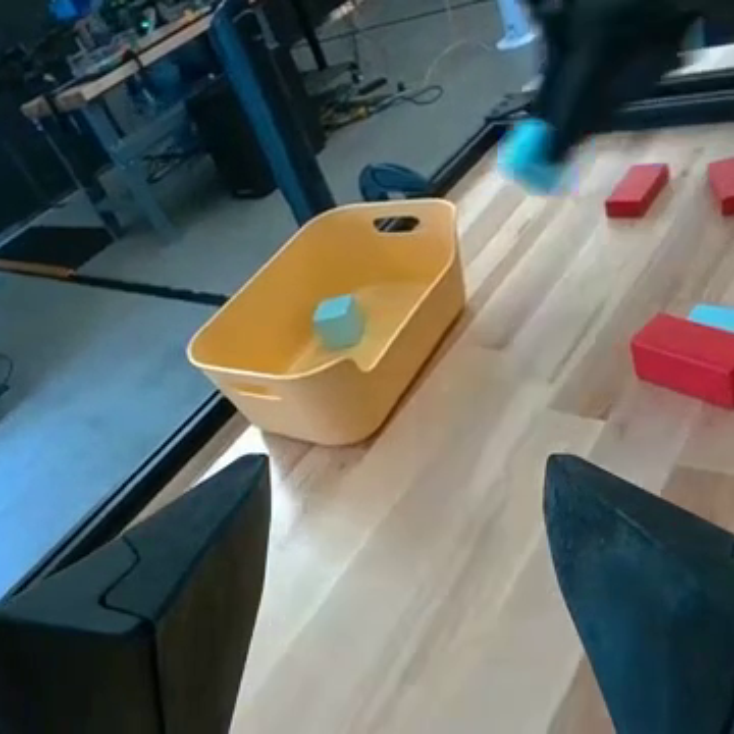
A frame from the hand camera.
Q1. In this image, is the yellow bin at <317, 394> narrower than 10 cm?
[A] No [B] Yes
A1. A

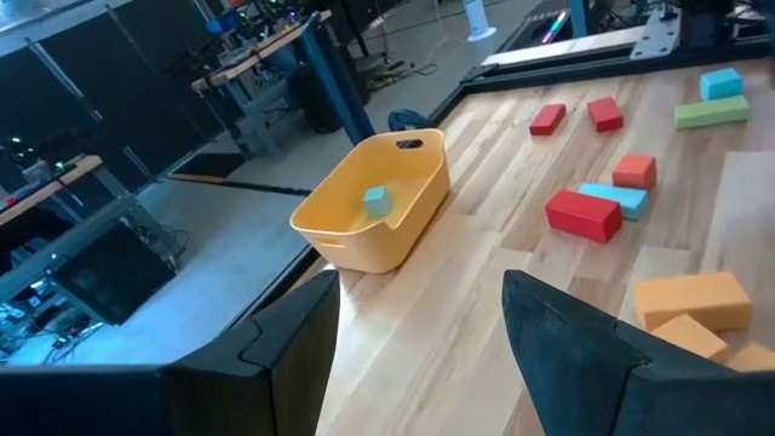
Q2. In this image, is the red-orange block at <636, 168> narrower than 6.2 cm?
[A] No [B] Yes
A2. B

